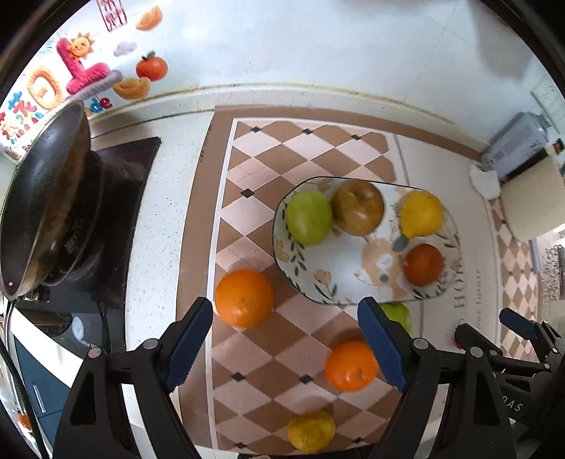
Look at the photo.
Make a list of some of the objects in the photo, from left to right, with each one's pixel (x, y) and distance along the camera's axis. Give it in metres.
- orange fruit: [243, 298], 0.207 m
- checkered counter mat: [269, 374], 0.231 m
- green fruit: [309, 215], 0.221 m
- oval floral plate: [345, 269], 0.261 m
- orange fruit: [351, 365], 0.195 m
- green fruit: [398, 312], 0.211 m
- yellow fruit: [421, 214], 0.227 m
- orange fruit: [423, 265], 0.214 m

